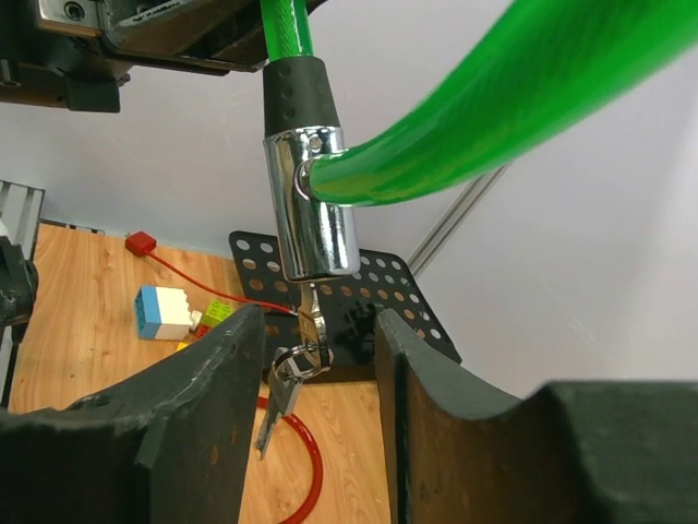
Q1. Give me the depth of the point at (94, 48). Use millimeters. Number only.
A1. 159

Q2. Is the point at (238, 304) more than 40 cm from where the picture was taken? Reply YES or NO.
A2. YES

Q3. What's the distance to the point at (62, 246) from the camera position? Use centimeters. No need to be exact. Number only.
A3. 63

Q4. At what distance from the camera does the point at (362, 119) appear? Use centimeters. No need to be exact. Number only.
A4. 77

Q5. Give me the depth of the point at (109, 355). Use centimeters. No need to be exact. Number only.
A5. 54

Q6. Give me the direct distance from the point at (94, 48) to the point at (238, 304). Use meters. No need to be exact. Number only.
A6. 0.58

